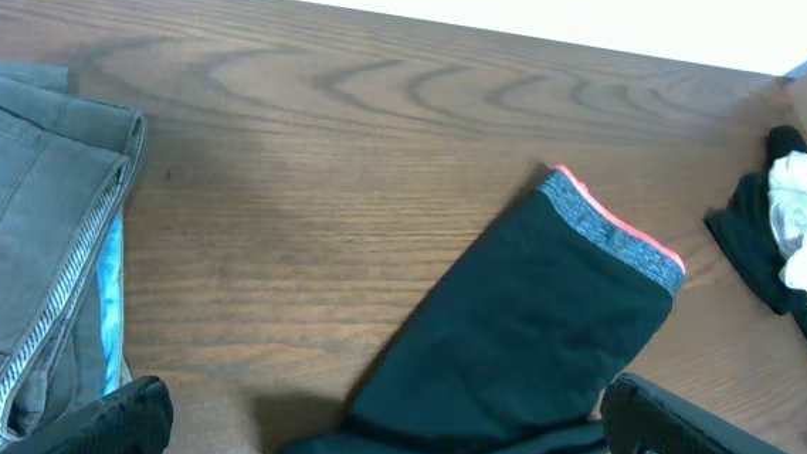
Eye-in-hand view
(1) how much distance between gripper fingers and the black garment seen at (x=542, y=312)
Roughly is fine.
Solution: 37 cm
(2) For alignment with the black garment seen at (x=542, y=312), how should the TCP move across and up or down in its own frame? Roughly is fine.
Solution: 14 cm right / 18 cm down
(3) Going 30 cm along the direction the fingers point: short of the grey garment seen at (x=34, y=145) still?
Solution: no
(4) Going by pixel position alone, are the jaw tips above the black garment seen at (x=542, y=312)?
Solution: no
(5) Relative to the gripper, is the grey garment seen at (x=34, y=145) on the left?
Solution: yes
